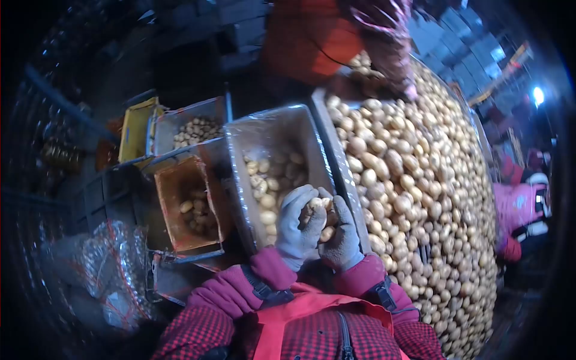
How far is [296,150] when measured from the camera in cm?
68.4

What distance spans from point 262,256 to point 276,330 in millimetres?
153

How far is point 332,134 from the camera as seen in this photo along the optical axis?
1.499 feet

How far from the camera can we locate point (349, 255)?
0.986 ft

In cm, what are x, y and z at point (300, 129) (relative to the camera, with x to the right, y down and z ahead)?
(5.5, -17.2, 58.2)

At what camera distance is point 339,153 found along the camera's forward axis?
0.447m

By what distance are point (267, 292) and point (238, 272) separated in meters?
0.065

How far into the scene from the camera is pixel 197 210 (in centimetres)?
84.6

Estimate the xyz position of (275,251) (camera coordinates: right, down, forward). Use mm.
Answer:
(-14, 121, 310)

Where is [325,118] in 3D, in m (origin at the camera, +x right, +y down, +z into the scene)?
(0.112, -0.171, 0.466)

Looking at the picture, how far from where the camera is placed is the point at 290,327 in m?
0.171

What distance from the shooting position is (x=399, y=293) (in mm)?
262

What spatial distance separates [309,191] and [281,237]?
0.319ft

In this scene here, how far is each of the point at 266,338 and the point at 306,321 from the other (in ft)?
0.199

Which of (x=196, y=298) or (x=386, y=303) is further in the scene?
(x=196, y=298)

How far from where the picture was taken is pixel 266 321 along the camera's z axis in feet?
0.615

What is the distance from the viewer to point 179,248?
0.502 m

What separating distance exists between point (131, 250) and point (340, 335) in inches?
43.28

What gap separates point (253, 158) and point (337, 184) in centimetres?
34.9
